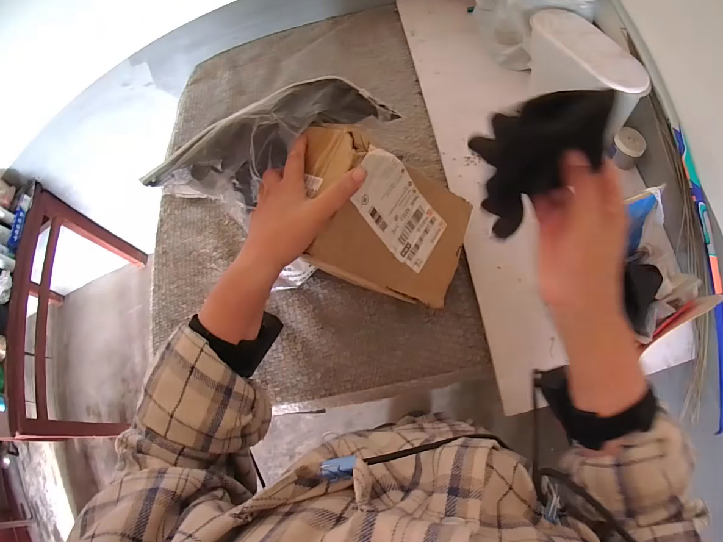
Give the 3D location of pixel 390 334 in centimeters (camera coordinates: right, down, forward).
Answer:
(4.0, 8.9, 52.2)

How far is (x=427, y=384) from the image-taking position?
1.627 ft

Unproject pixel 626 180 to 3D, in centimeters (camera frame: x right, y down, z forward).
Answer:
(42.9, -16.8, 50.4)

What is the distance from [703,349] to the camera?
1.255ft

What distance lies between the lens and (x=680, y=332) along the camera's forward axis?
417 millimetres

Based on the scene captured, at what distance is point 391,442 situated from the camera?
29.3 cm

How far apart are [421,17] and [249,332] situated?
32.22 inches

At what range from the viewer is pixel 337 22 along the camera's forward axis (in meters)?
0.853

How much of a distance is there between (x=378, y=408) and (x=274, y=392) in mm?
841

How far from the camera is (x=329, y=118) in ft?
1.376

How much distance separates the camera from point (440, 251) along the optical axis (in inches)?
17.91

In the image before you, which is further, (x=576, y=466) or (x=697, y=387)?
(x=697, y=387)

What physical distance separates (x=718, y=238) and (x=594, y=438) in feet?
1.215

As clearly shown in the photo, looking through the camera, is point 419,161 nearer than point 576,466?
No

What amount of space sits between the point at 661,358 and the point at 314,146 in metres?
0.557

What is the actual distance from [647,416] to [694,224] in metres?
0.371

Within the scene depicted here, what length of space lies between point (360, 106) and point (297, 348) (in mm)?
343

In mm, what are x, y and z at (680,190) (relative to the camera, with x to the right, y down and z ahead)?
(458, -139, 400)

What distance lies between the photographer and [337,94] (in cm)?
39.9

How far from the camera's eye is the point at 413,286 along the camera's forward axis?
43.8 cm
